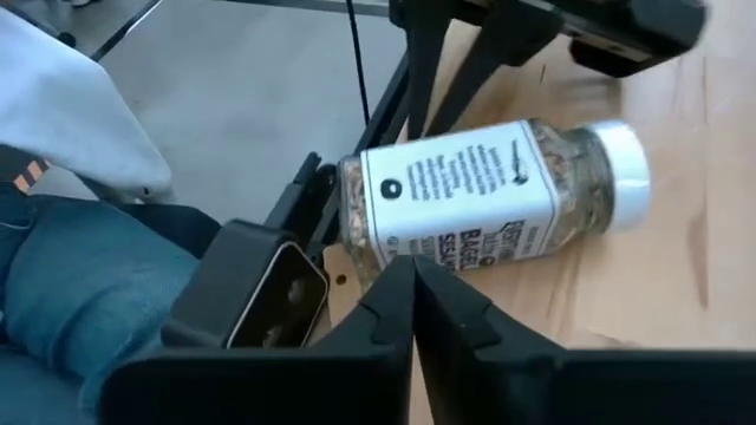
Q1. The jar — how wide is it in reality? A rough figure will do. Spell it out.
A1. Fifty-two millimetres

Q2. The jar length? A rough figure will do. Spell it out.
A2. One hundred seven millimetres

Q3. Checking: how far is the white lid from my camera right now? A rough figure will do. Spell it out.
A3. One hundred thirty-one millimetres

Q4. Give an estimate of the distance between the white lid at (623, 148) and the jar at (481, 196). A rough figure will do. Spell it out.
A4. Fifty-two millimetres

